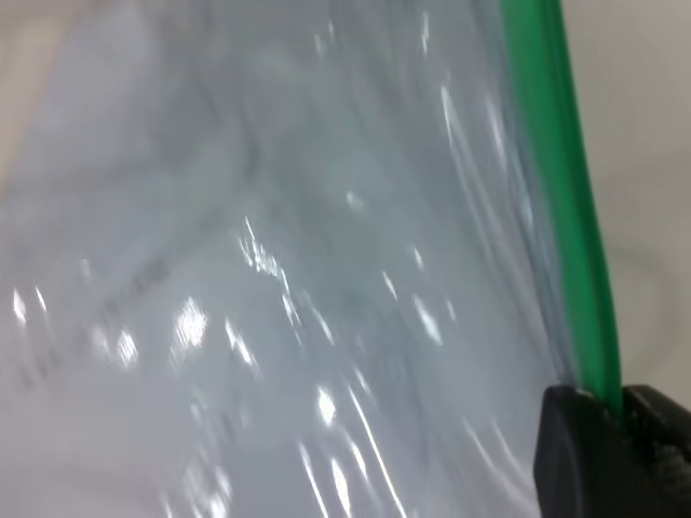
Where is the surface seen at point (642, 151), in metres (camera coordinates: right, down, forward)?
(0.087, -0.032, 0.190)

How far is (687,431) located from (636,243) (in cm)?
8.3

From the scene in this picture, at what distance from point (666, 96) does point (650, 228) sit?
44mm

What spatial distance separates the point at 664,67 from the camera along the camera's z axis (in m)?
0.199

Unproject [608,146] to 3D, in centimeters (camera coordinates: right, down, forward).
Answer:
(7.9, -3.5, 19.4)

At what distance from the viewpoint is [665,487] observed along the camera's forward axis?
0.094 meters

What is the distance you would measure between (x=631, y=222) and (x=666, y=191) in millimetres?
14

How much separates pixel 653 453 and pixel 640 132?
0.393ft

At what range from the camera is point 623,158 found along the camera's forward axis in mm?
191

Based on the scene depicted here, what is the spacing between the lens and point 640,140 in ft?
0.630

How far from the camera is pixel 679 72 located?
0.648 ft

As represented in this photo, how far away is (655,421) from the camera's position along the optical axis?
0.110 m

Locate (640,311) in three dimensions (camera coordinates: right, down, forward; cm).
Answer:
(7.8, 1.2, 17.2)

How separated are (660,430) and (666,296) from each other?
0.242ft

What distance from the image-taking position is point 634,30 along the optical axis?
20.6 cm

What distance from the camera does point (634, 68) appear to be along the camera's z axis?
0.660 feet

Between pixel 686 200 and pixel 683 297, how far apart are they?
2.9cm

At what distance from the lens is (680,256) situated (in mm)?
175
